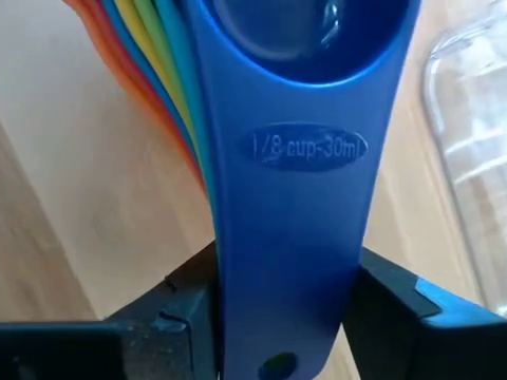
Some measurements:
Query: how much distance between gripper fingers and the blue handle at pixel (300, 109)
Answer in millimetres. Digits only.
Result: 59
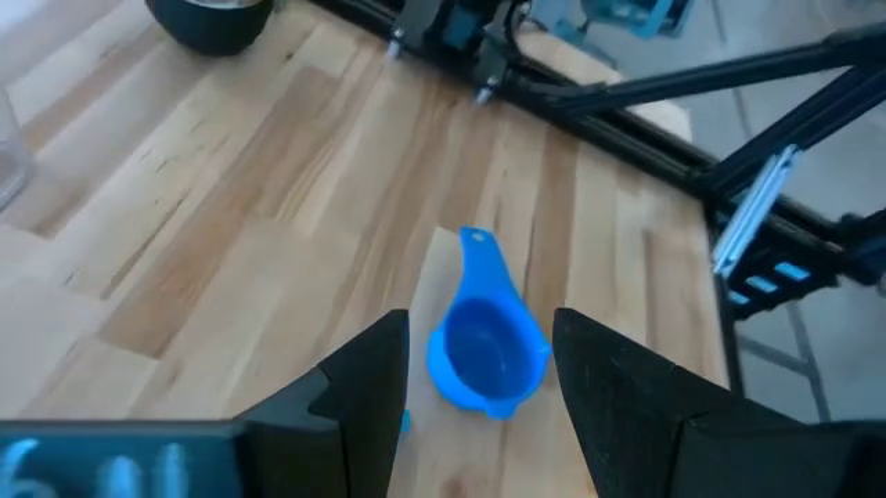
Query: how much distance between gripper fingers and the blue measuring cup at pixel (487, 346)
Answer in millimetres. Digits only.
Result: 225
